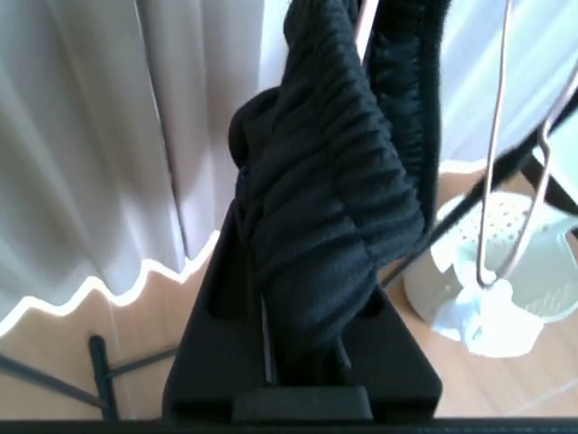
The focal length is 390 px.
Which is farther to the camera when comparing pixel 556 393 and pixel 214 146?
pixel 556 393

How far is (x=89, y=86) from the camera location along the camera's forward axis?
63.5 cm

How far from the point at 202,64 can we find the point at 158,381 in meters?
0.893

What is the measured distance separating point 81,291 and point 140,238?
0.309 metres

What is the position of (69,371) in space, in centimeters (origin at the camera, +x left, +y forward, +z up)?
(64.1, 108.8, -45.3)

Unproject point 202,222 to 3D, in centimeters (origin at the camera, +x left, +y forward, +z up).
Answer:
(25.7, 115.5, -1.5)

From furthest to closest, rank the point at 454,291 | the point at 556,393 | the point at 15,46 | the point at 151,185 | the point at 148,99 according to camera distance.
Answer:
the point at 556,393 > the point at 454,291 > the point at 151,185 > the point at 148,99 > the point at 15,46

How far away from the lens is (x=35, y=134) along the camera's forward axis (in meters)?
0.658

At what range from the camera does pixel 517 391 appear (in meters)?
1.280

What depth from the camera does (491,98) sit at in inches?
49.11

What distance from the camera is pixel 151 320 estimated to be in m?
1.201

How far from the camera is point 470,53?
3.327 feet

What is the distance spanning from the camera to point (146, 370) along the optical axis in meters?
1.125

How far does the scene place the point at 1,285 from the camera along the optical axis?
102.9cm

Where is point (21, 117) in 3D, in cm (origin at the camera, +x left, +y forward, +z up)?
(45.3, 62.3, 16.9)

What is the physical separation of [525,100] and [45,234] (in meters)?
1.488

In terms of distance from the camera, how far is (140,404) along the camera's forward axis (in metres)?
1.079

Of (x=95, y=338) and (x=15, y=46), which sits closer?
(x=15, y=46)

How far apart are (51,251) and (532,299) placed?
4.513ft

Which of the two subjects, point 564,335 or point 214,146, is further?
point 564,335

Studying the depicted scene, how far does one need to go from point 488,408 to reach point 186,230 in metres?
1.044

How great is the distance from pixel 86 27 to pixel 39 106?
166mm

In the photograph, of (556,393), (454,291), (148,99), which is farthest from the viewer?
(556,393)
